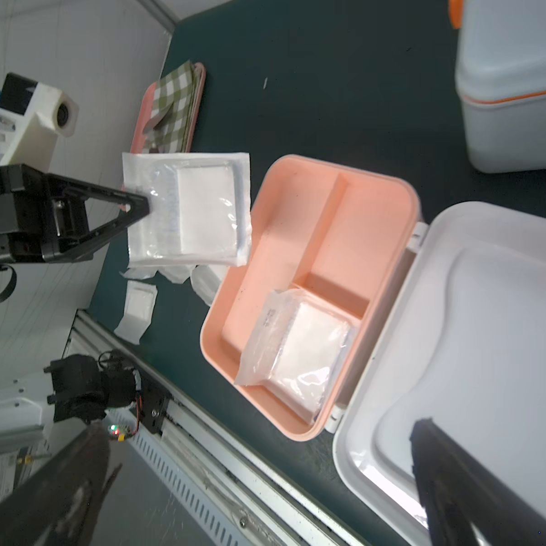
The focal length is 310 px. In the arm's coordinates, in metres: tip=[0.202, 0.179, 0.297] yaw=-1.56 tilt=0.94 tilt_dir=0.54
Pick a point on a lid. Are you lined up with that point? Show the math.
Lid: pixel (529, 346)
Going straight down, the gripper lands at: (390, 402)
Offset right in the image ≈ 0.091 m
Offset up in the image ≈ 0.037 m
Image right, in the arm's axes = (cos(yaw), sin(yaw)) = (cos(-1.56), sin(-1.56)) = (0.011, -1.000)
Image up, in the arm's axes = (-sin(yaw), cos(yaw)) = (1.000, 0.011)
Move = offset right * image right + offset up * image up = 0.091 * (0.011, -1.000) + 0.037 * (1.000, 0.011) = (0.038, -0.091) m
Goal = tip + move = (0.202, 0.179) + (0.038, -0.091) = (0.240, 0.088) m
Length of the move = sqrt(0.038^2 + (-0.091)^2) = 0.099 m
Lined up (within 0.02 m)? 0.099 >= 0.02, so no
